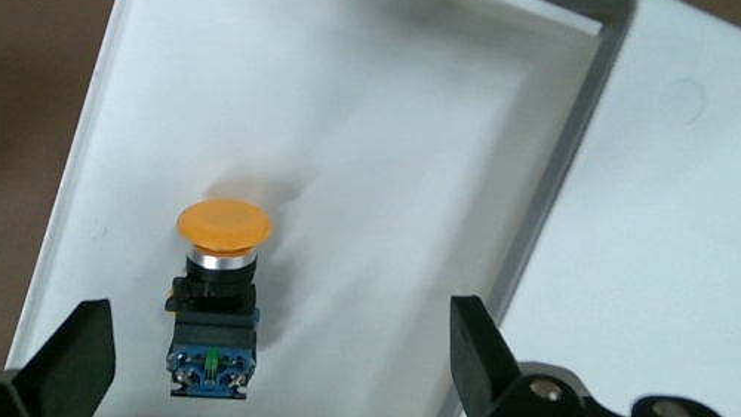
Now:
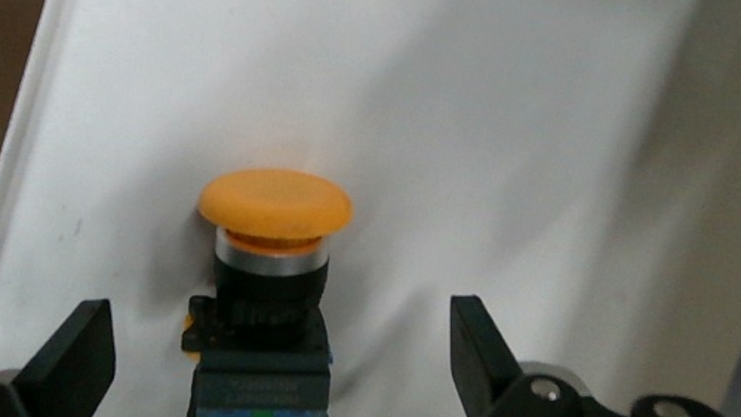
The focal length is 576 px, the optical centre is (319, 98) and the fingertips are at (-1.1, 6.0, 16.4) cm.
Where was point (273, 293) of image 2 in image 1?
[219, 279]
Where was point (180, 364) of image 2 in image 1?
[166, 318]
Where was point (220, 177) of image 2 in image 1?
[191, 206]
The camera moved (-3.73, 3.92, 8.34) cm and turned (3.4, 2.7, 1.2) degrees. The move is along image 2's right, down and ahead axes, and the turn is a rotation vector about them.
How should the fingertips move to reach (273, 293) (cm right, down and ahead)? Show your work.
Match in image 1: (219, 279)
Lens distortion: small
Without the rotation = (219, 279) rotated by (-3.4, -2.7, -1.2) degrees = (193, 322)
Parallax in x = 193 - 273 = -80 px
Pixels from centre = 193 - 319 = -126 px
Depth = (focal length * move right - pixels from centre * move ahead) / parallax = (576 * (-3.73) - (-126) * 8.34) / (-80) = (-2148.48 - (-1050.84)) / (-80) = -1097.64 / (-80) = 13.7 cm
Right of the camera = (x - centre x) * depth / focal length = (273 - 319) * 13.7 / 576 = -1.1 cm
Down from the camera = (y - centre y) * depth / focal length = (293 - 98) * 13.7 / 576 = 4.6 cm
From the fingertips = (right, down, depth) - fingertips = (-1.1, 4.6, 13.7) - (-1.1, 6.0, 16.4) = (0.0, -1.4, -2.7) cm
If I closed now, would that point be between the fingertips? maybe
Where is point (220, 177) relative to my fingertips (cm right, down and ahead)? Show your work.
Match in image 1: (191, 206)
Lens distortion: small
Without the rotation = (191, 206) rotated by (-3.4, -2.7, -1.2) degrees = (163, 246)
Parallax in y = 246 - 177 = 69 px
Pixels from centre = 246 - 98 = 148 px
Depth = (focal length * move down - pixels from centre * move ahead) / parallax = (576 * 3.92 - 148 * 8.34) / 69 = (2257.92 - 1234.32) / 69 = 1023.6 / 69 = 14.8 cm
Right of the camera = (x - centre x) * depth / focal length = (220 - 319) * 14.8 / 576 = -2.5 cm
Down from the camera = (y - centre y) * depth / focal length = (177 - 98) * 14.8 / 576 = 2.0 cm
From the fingertips = (right, down, depth) - fingertips = (-2.5, 2.0, 14.8) - (-1.1, 6.0, 16.4) = (-1.4, -4.0, -1.6) cm
If I closed now, would that point be between the fingertips? no
